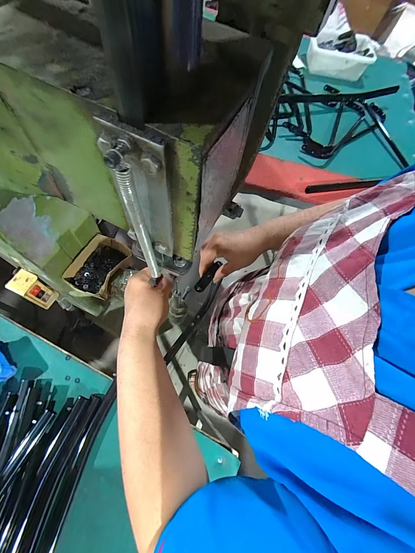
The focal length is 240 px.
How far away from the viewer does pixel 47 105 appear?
0.140 metres

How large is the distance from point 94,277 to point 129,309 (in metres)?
0.301

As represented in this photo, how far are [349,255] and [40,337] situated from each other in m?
0.641

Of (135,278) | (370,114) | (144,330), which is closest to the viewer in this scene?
(144,330)

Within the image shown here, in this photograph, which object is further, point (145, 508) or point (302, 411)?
point (145, 508)

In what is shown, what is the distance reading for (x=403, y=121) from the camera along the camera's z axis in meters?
0.891

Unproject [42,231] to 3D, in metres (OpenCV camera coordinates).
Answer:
(-0.301, -0.083, 0.435)

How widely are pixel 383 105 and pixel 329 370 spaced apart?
3.871 feet

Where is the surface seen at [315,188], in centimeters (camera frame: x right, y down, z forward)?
(30.0, -24.4, 66.2)

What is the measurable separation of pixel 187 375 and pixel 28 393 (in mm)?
936

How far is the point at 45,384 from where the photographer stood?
0.508 m

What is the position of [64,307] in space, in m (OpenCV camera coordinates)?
(-0.414, 0.089, 0.690)

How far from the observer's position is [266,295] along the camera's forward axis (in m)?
0.258

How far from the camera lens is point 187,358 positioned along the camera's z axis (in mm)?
1355

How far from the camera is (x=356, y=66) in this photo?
952 mm

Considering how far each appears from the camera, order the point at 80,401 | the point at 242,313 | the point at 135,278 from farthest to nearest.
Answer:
the point at 80,401
the point at 242,313
the point at 135,278

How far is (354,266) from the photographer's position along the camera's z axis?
7.22 inches

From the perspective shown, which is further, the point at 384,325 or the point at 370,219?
the point at 370,219

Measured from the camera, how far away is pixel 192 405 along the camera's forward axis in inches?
48.60

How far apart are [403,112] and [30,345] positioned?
4.702 ft

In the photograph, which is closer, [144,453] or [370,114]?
[144,453]

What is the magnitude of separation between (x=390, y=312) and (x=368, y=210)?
110 millimetres

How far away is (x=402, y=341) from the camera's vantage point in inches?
5.99
